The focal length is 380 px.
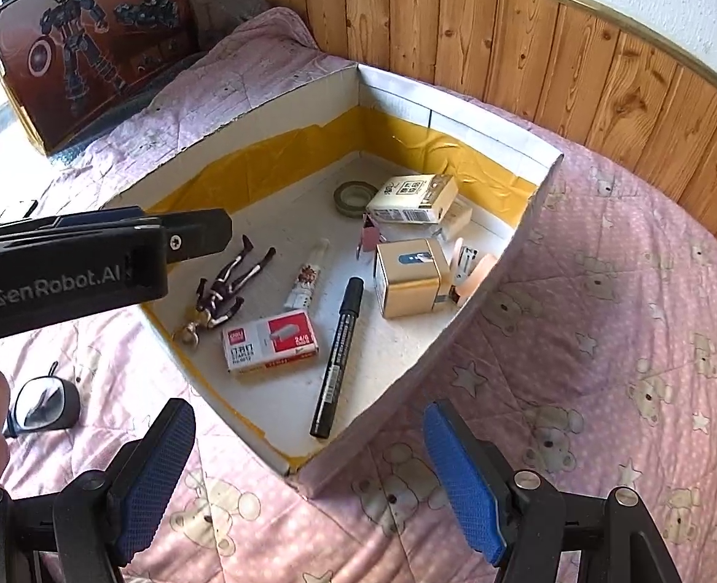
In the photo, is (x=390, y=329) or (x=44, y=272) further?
(x=390, y=329)

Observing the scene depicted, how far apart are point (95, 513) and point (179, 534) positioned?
204mm

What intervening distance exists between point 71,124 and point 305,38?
0.49 meters

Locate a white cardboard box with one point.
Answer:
(391, 378)

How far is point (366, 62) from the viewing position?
0.62 meters

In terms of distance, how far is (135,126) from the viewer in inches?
19.98

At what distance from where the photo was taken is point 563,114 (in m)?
0.48

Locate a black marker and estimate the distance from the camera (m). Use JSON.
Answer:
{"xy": [337, 357], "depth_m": 0.279}

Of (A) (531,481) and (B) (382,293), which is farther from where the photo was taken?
(B) (382,293)

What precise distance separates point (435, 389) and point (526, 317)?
112 mm

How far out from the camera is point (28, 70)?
0.37 metres

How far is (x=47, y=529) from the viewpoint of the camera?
0.05m

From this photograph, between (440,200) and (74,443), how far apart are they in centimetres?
38.3

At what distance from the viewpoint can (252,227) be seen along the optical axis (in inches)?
14.19

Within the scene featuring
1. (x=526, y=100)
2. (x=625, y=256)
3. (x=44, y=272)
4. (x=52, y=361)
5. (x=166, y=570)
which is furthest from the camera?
(x=526, y=100)

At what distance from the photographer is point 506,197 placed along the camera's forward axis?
0.33m

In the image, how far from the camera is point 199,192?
284 millimetres

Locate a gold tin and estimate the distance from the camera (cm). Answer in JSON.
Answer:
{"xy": [411, 277], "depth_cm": 27.9}

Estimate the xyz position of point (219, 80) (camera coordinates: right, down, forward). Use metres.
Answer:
(-0.237, -0.381, 0.568)

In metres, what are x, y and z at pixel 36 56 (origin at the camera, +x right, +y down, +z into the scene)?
(-0.532, -0.422, 0.372)
